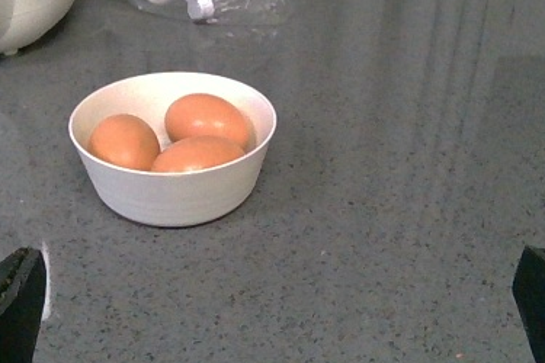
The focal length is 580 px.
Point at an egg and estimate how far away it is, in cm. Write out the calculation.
Location: (196, 113)
Edges: (166, 113), (250, 125)
Size in pixels = sqrt((250 - 166)^2 + (125 - 113)^2) = 85 px
Real size ≈ 5.3 cm
Depth = focal length * real size / size in pixels = 580 * 5.3 / 85 = 36.2 cm
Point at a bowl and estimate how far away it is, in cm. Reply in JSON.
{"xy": [186, 199], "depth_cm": 29.8}
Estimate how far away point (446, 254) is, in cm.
30.4
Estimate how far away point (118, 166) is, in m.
0.32
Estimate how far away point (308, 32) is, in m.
0.59
